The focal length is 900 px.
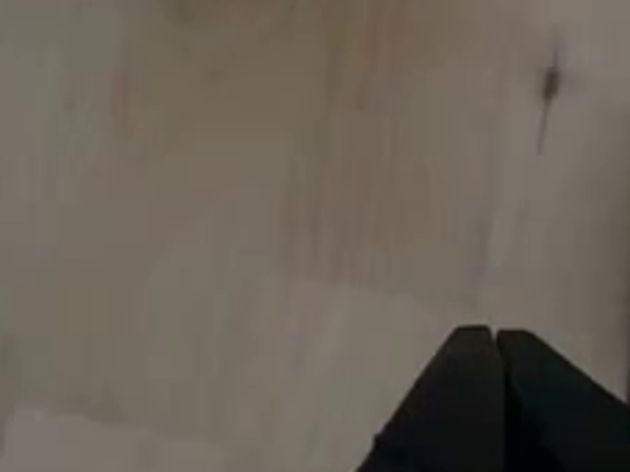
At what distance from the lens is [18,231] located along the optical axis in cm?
19.8

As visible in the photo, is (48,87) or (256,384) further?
(48,87)

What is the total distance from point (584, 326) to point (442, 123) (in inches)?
2.00

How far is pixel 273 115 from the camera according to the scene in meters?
0.194

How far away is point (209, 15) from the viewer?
0.204 meters

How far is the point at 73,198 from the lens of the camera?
198 mm

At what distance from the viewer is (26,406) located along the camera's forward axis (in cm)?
18.7

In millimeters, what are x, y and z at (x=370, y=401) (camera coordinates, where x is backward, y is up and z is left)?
(-173, -32, -11)

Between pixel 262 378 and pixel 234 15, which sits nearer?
pixel 262 378

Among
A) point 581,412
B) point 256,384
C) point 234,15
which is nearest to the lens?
point 581,412

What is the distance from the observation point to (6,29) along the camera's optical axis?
0.702 feet

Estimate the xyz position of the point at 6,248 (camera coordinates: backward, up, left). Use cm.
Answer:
(-19.8, -0.3, 6.4)

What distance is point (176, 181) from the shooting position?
0.194m

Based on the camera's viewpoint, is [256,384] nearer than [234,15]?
Yes

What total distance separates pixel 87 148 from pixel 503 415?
141 mm

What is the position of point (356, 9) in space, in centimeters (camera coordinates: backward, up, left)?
(-19.7, 5.0, -1.0)

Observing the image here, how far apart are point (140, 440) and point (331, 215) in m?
0.058

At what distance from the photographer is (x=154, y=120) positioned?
19.9 cm

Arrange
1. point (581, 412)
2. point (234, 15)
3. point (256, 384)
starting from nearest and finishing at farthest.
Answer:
point (581, 412) < point (256, 384) < point (234, 15)

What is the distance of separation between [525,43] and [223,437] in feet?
0.333

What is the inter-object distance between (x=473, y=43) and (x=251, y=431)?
0.092 m

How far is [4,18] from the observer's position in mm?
215

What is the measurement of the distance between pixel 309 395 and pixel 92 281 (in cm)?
5.2
